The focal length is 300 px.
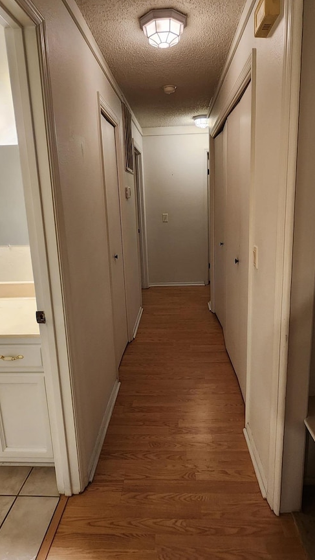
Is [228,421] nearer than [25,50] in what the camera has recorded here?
No

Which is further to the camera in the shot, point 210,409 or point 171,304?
point 171,304

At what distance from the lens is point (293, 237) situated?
1.07 m

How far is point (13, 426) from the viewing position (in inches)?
62.6

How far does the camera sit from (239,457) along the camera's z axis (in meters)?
1.73

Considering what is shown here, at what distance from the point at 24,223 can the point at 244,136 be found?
142 cm

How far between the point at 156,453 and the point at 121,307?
47.8 inches

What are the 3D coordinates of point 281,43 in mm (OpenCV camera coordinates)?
(440, -843, 1007)

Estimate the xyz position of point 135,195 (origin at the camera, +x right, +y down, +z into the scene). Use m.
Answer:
(-0.28, -1.08, 3.77)

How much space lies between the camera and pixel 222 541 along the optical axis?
1.34 metres

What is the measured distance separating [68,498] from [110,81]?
2664 millimetres

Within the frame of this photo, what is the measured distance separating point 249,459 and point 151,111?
3.38 meters

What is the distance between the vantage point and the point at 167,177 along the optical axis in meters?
4.38

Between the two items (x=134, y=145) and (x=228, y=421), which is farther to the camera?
(x=134, y=145)

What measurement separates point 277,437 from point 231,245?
1357 mm

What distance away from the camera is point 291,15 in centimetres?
91

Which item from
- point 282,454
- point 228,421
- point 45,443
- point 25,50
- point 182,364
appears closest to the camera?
point 25,50

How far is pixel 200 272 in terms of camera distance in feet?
15.5

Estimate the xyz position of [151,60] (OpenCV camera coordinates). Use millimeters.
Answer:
(-45, -1552, 2029)

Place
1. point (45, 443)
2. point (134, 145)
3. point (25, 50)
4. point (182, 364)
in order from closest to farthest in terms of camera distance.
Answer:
point (25, 50), point (45, 443), point (182, 364), point (134, 145)

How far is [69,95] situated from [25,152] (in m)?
0.43

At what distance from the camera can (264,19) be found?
1.06m

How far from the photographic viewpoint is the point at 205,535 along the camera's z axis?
4.50ft
